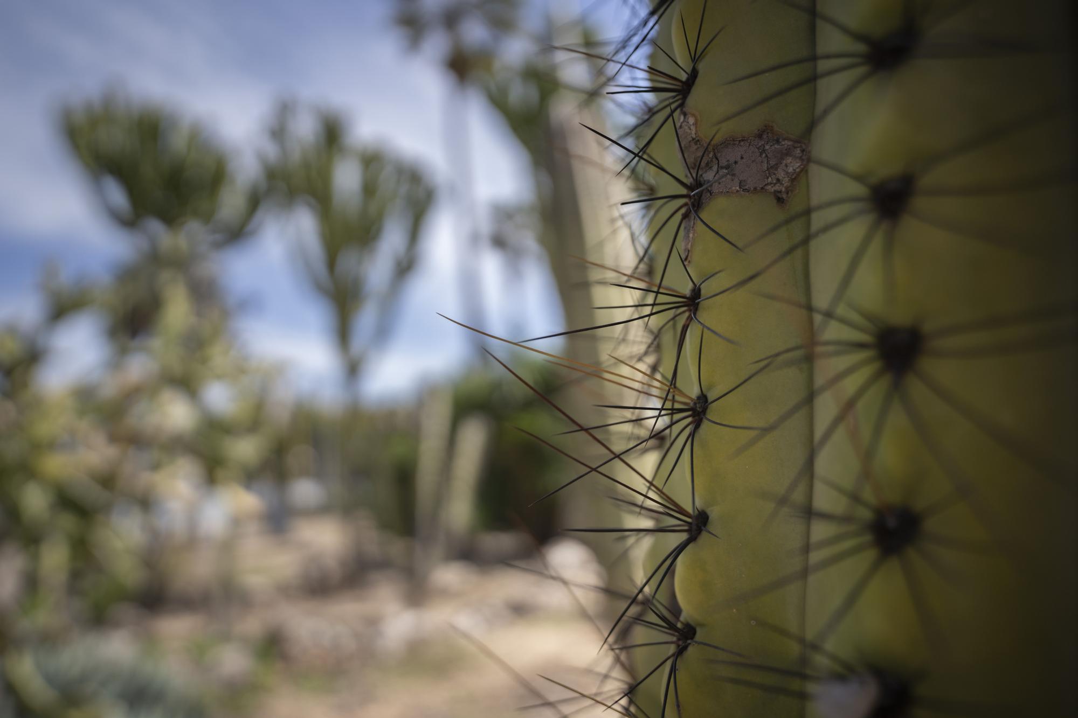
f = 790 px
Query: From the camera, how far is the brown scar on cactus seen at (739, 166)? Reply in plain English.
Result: In this image, the depth of the brown scar on cactus seen at (739, 166) is roughly 19.4 cm.
